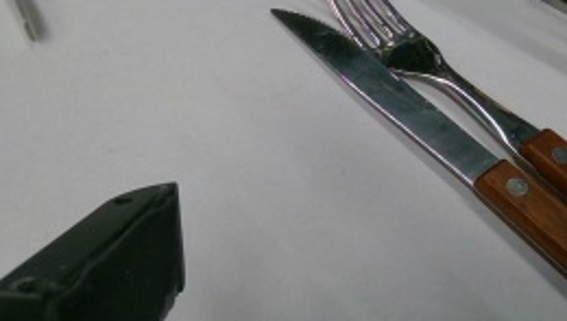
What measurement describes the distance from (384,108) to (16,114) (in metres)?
0.123

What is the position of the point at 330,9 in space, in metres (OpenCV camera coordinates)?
(0.019, -0.060, 0.188)

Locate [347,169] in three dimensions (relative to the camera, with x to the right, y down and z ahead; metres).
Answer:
(0.020, 0.003, 0.143)

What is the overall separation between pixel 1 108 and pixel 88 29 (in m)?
0.044

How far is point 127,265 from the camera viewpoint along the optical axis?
7.0 cm

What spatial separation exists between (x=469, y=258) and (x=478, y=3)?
4.41 inches

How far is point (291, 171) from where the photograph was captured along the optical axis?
145 mm

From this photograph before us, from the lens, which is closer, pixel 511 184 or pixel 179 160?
pixel 511 184

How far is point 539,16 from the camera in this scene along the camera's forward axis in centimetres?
17.5

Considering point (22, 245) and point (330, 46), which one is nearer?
point (22, 245)

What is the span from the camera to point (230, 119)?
0.160 metres

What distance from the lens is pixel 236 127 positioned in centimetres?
15.8

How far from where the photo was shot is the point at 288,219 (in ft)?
0.446

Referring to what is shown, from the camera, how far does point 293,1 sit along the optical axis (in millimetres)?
193

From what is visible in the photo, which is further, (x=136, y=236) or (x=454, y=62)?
(x=454, y=62)

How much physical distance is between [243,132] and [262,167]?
0.62 inches

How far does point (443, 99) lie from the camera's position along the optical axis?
0.156 meters

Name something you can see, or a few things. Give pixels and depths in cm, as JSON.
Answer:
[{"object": "knife", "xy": [456, 151], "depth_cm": 13.9}]
